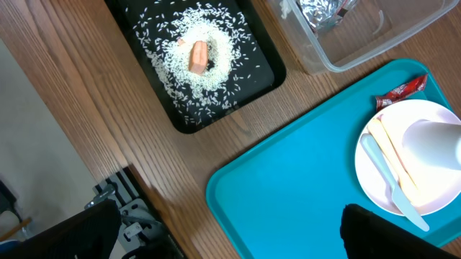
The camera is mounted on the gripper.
<question>How far away along the pointing direction is the pink plate near (437, 180) from the gripper fingertips?</question>
<answer>234 millimetres</answer>
<question>how much left or right till im lined up with the teal tray near (281, 193)</question>
<answer>83 millimetres right</answer>
<question>By how much, and which way, is the pink plate near (437, 180) off to the side of the gripper?</question>
<answer>337 millimetres right</answer>
